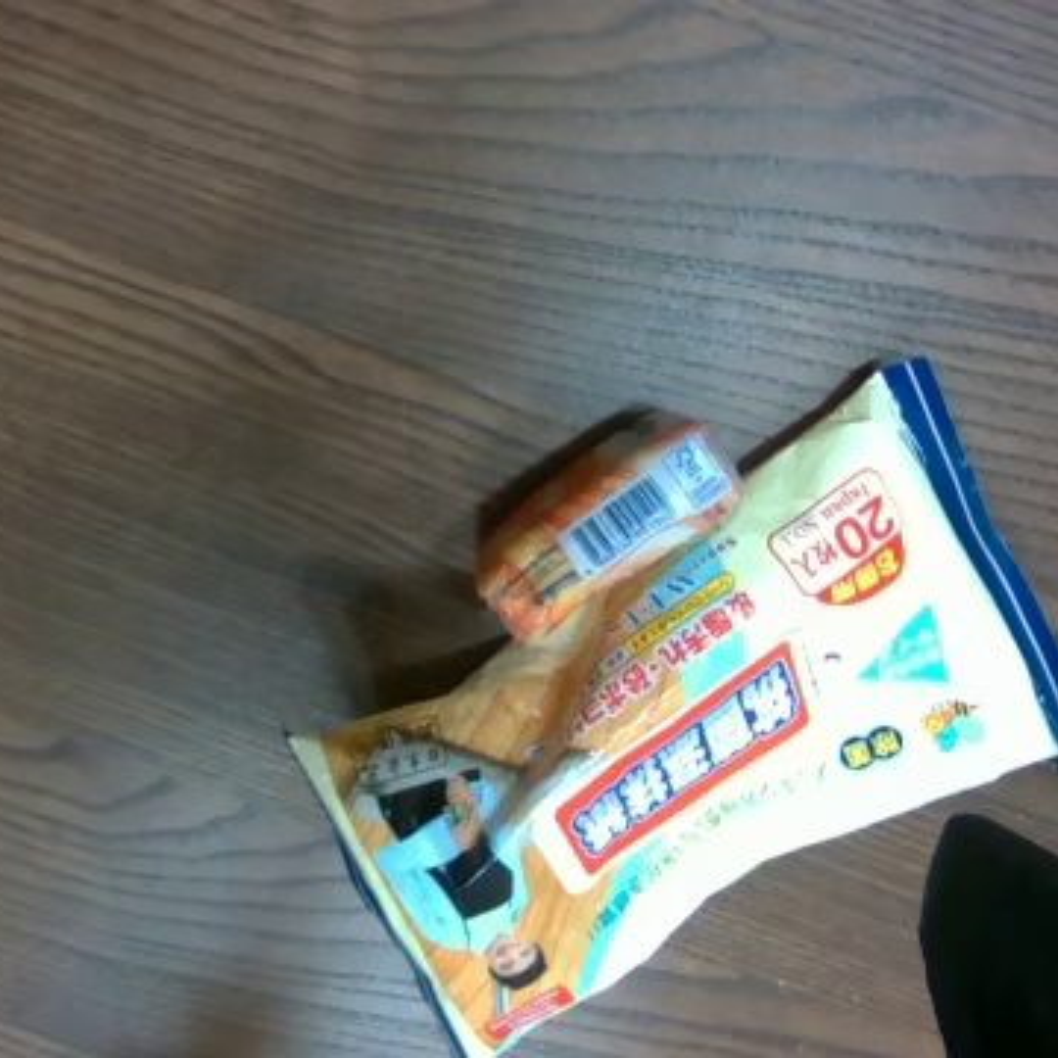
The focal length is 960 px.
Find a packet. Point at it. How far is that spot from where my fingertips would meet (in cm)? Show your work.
Where the fingertips would meet: pixel (398, 869), depth ~ 9.5 cm
Packet: pixel (803, 677), depth ~ 28.3 cm
Ahead = object depth - fingertip depth = 28.3 - 9.5 = 18.8 cm
Right of the fingertips ~ 11.9 cm
Down from the fingertips ~ 1.0 cm
Total distance = sqrt(ahead**2 + right**2 + down**2) = sqrt(18.8**2 + 11.9**2 + 1.0**2) = 22.3 cm
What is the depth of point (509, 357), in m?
0.298
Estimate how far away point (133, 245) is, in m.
0.300
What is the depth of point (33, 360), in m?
0.309
